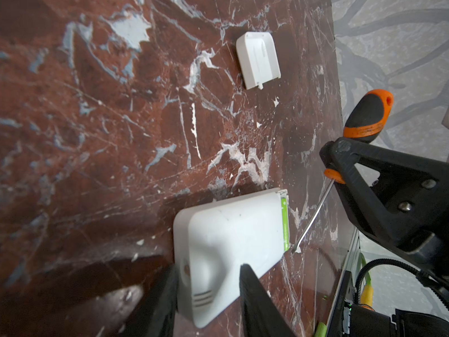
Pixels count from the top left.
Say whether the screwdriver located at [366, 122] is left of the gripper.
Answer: nope
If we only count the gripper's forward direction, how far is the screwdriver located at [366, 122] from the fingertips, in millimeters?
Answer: The forward offset of the screwdriver located at [366, 122] from the gripper's fingertips along the approach axis is 91mm.
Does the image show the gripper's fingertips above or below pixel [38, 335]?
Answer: In the image, the gripper's fingertips are above pixel [38, 335].
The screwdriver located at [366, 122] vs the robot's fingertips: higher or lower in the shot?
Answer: In the shot, the screwdriver located at [366, 122] appears higher than the robot's fingertips.
